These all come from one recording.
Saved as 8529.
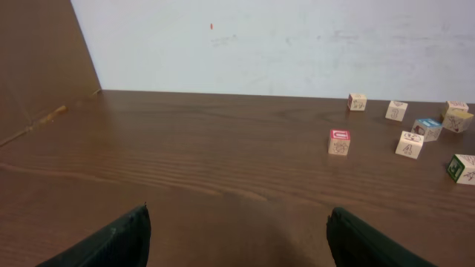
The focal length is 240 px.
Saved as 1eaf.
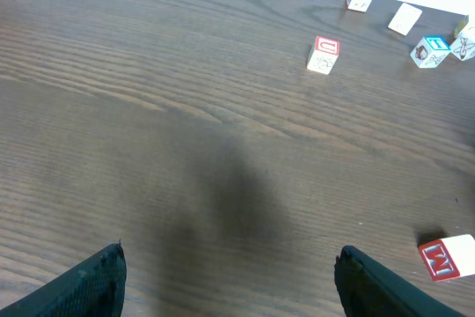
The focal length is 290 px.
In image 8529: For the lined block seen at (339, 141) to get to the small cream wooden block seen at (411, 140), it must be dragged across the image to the right.
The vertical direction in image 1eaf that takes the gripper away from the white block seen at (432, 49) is down.
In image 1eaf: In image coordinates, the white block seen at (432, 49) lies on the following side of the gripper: right.
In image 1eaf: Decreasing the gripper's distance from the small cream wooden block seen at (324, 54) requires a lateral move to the right.
